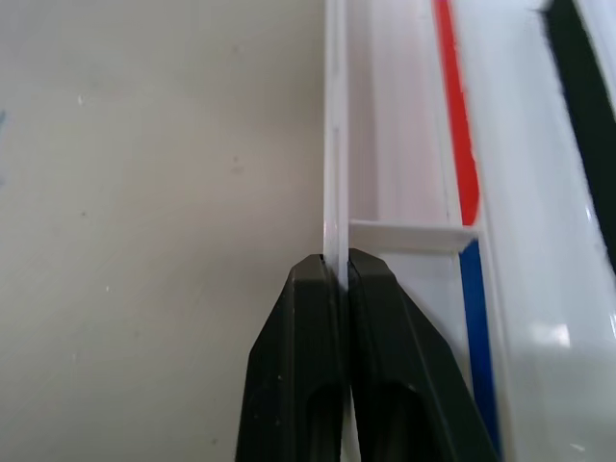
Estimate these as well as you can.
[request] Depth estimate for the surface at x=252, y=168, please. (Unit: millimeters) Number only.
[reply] 113
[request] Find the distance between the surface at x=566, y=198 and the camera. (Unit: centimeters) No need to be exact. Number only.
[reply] 11
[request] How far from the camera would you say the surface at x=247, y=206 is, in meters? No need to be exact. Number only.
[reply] 0.11
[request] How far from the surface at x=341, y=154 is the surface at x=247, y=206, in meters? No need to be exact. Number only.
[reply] 0.03
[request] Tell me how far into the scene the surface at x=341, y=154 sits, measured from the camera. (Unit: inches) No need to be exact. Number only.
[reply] 4
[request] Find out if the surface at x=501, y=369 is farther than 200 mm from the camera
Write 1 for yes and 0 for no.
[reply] 0
